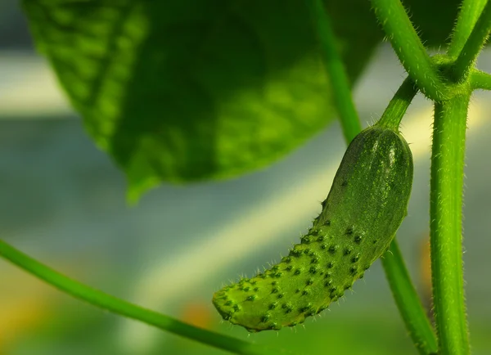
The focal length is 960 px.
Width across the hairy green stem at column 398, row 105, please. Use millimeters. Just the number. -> 5
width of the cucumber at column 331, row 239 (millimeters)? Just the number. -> 20
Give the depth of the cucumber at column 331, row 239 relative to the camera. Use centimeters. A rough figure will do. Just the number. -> 28
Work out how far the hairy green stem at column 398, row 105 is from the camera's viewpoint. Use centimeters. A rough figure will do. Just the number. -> 29
